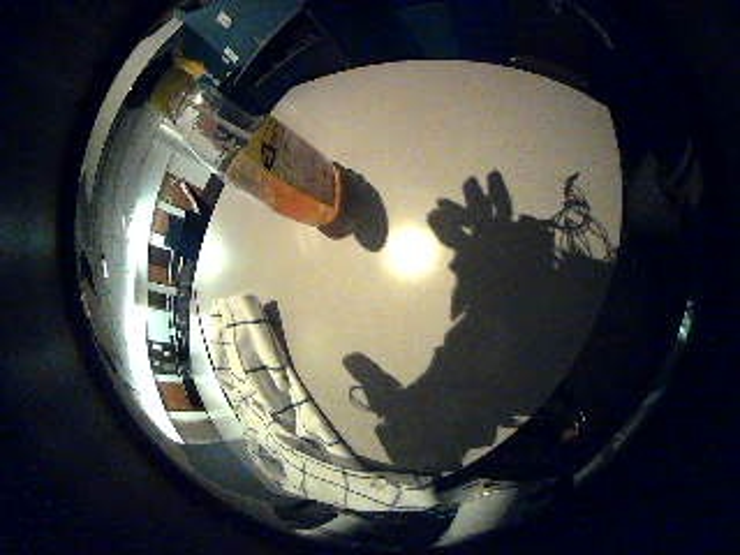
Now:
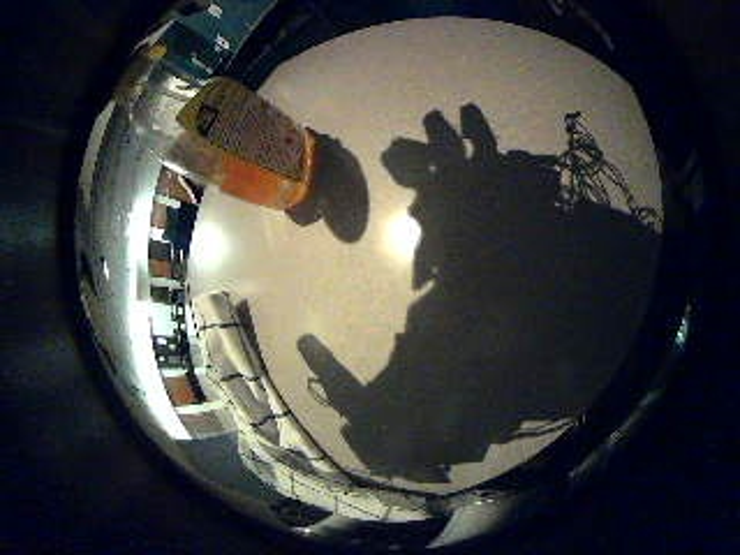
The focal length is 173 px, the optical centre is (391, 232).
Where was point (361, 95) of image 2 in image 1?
[378, 136]
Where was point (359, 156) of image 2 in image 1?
[379, 189]
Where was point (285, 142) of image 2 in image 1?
[322, 175]
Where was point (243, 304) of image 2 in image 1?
[272, 304]
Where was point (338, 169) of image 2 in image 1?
[360, 197]
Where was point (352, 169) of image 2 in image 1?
[373, 199]
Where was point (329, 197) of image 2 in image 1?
[354, 219]
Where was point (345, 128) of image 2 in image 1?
[366, 162]
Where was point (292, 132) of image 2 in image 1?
[326, 167]
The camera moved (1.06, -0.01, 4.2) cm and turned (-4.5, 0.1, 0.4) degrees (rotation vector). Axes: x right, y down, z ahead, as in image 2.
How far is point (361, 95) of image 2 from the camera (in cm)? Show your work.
Same point in image 1: (378, 136)
Lens distortion: too large to triangulate
Estimated depth ≈ 12.5 cm
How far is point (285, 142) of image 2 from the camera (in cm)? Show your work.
Same point in image 1: (322, 175)
Lens distortion: too large to triangulate
Estimated depth ≈ 10.6 cm
